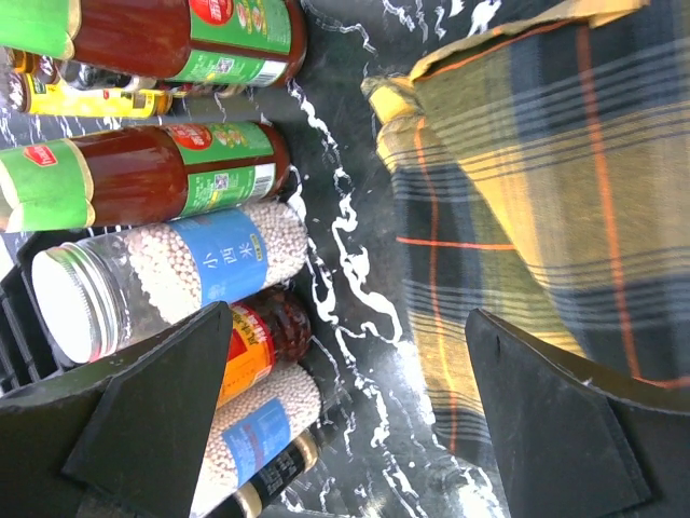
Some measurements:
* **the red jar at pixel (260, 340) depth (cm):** 27.8
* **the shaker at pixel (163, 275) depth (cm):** 21.8
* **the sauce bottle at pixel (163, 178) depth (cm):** 21.4
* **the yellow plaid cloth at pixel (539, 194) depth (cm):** 15.5
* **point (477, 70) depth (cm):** 16.0
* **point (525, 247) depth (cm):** 16.5
